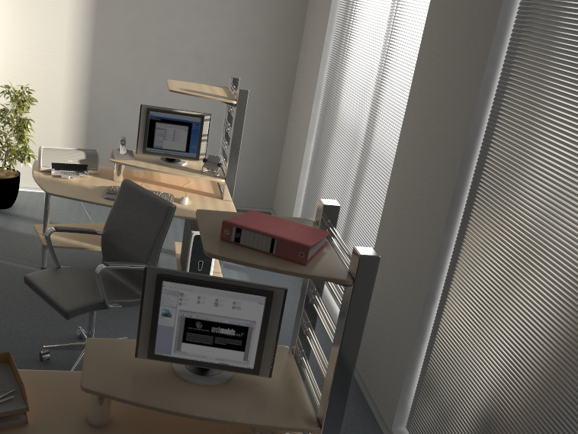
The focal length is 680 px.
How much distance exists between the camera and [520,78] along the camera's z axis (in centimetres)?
303

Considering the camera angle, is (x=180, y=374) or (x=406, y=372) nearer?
(x=180, y=374)

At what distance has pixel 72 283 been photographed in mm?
3802

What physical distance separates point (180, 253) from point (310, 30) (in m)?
2.46

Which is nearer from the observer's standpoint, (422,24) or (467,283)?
(467,283)

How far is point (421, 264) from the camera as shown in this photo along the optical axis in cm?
368

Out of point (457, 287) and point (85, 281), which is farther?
point (85, 281)

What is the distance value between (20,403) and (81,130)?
444cm

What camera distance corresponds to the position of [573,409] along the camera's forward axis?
2.53 m

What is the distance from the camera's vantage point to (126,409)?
8.42ft

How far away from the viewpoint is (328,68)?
19.2 feet

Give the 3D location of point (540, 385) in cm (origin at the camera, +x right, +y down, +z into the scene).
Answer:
(100, 67, 273)

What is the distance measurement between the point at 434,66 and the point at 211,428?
2271 mm

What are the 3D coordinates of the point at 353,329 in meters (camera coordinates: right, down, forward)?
(0.22, 0.38, 2.28)

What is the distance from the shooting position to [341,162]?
530 centimetres

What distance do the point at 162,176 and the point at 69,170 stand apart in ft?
2.30

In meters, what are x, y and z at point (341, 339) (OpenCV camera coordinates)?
(0.18, 0.41, 2.29)

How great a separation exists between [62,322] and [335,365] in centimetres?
267

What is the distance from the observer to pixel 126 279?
4.02m

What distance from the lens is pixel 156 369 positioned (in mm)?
2568

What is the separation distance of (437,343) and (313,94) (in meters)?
3.04

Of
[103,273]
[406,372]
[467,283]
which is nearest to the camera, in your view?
[467,283]

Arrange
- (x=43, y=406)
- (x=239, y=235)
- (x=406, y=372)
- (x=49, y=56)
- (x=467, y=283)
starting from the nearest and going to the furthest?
1. (x=239, y=235)
2. (x=43, y=406)
3. (x=467, y=283)
4. (x=406, y=372)
5. (x=49, y=56)
